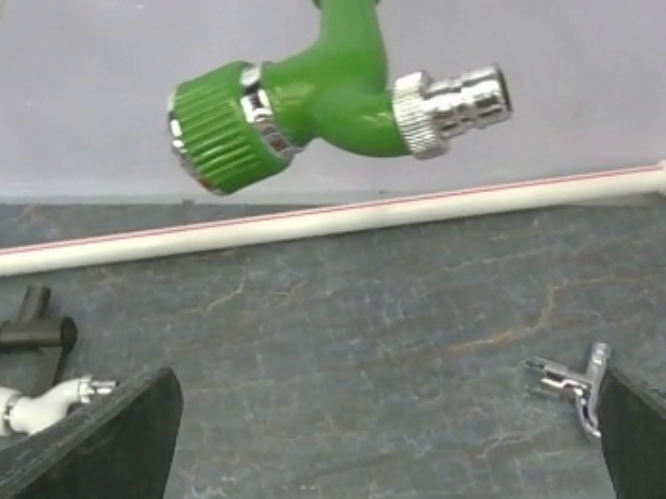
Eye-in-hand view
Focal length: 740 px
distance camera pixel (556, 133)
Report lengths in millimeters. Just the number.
673
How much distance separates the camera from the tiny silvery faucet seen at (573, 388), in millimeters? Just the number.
540
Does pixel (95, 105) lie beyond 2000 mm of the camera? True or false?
False.
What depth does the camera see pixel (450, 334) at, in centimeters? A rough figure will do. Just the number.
61
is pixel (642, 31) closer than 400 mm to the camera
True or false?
False.
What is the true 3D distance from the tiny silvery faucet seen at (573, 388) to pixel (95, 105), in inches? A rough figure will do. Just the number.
20
